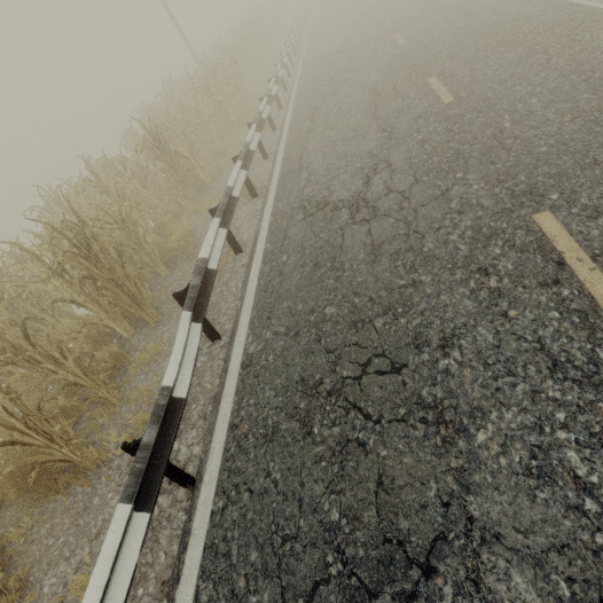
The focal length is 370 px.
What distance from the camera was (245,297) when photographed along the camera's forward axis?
520 centimetres

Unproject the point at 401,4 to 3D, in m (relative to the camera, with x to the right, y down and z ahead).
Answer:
(4.29, -12.57, 16.05)

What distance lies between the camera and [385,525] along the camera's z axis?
243 centimetres

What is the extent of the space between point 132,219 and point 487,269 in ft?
18.2

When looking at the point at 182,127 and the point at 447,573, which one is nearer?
the point at 447,573

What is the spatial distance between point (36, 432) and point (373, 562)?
11.1 ft

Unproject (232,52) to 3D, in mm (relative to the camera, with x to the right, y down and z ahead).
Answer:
(-2646, -9591, 14752)

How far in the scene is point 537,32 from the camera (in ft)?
25.9

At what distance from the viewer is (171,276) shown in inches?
271

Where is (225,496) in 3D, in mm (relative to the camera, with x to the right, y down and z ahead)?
(-657, 1701, 3128)

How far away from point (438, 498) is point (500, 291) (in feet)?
6.52

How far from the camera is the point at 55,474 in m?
3.97

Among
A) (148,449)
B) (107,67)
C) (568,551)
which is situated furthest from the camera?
(107,67)

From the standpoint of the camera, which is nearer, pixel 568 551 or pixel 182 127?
pixel 568 551

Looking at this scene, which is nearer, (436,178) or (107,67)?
(436,178)

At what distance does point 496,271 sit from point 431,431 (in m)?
1.82

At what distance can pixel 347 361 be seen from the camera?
358cm

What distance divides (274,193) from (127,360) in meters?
4.10

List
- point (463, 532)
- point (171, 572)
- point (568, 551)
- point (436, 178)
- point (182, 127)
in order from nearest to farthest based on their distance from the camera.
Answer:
point (568, 551), point (463, 532), point (171, 572), point (436, 178), point (182, 127)

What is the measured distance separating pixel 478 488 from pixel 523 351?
1.19 meters

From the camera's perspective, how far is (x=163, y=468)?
2.87m
